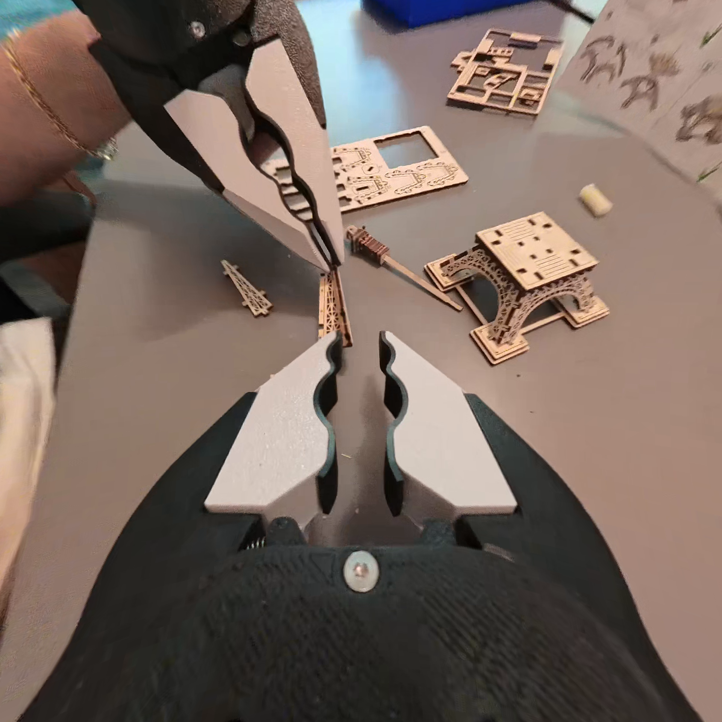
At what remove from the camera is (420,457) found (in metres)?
0.074

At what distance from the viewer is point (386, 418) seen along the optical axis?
0.548 feet

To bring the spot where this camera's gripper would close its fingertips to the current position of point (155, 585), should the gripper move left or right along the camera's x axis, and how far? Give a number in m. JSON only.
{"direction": "left", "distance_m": 0.035}

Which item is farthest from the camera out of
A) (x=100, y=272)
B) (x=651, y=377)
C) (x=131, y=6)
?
(x=100, y=272)

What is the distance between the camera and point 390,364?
10.5 centimetres

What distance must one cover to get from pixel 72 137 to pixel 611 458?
1.258 ft

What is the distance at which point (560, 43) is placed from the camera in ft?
1.153

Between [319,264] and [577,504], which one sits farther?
[319,264]

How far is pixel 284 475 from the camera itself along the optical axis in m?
0.069

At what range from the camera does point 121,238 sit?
0.242 m

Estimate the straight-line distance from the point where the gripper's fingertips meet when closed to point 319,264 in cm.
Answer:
5.0

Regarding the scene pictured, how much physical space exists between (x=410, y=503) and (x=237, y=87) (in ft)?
0.686

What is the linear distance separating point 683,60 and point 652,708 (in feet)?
1.310

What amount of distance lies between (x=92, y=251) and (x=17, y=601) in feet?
0.740

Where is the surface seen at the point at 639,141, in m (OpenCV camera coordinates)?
(0.246, -0.194, 0.268)

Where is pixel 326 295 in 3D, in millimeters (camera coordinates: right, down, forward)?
(-21, -39, 181)

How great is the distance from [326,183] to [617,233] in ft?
0.701

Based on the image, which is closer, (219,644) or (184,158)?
(219,644)

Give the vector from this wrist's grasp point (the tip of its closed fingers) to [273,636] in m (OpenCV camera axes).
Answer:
(-0.012, 0.053, -0.110)

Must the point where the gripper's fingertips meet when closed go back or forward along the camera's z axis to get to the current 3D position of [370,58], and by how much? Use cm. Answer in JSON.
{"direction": "forward", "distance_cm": 21.5}

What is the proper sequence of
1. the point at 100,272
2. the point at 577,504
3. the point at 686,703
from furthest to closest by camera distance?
the point at 100,272 → the point at 577,504 → the point at 686,703

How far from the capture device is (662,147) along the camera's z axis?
254 mm

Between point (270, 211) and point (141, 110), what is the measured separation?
0.067m

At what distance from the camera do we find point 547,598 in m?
0.047

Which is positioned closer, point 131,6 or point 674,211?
point 131,6

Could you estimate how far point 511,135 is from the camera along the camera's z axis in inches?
11.07

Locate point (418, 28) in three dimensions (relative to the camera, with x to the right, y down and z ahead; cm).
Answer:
(7.7, -44.3, 40.3)
